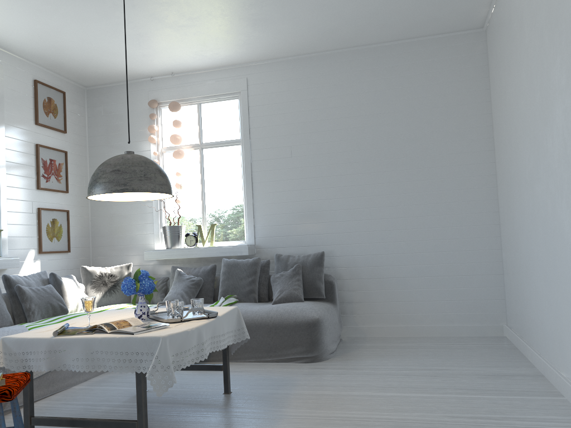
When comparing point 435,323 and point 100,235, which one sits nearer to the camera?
point 435,323

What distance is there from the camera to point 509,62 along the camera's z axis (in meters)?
4.77

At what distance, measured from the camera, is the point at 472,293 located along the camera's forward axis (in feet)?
19.4

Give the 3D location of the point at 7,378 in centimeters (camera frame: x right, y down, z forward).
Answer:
(-148, 83, 264)

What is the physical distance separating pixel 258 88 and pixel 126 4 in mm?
2140

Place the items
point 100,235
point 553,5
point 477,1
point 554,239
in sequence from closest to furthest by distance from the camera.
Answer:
1. point 553,5
2. point 554,239
3. point 477,1
4. point 100,235

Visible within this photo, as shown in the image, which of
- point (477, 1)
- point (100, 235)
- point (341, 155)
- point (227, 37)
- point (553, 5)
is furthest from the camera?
point (100, 235)

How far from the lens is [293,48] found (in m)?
6.26

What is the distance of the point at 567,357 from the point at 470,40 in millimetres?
4055

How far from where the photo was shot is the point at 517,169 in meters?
4.71

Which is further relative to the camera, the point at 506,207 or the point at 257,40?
the point at 257,40

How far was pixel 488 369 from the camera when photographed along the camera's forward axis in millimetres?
4366

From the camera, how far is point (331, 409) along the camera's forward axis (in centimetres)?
354

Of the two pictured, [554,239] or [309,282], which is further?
[309,282]

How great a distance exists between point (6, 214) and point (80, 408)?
9.66ft

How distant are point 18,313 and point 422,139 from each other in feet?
16.3

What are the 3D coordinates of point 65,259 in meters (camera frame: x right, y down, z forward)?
(-2.98, 0.49, 6.69)

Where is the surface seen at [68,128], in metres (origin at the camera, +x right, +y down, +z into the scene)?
(-3.03, -1.32, 6.90)

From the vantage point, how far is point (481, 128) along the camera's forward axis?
5946mm

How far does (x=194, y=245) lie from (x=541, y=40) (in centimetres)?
457

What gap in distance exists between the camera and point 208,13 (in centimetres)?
521

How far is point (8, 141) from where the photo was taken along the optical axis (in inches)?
230

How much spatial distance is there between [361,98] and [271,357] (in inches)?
134
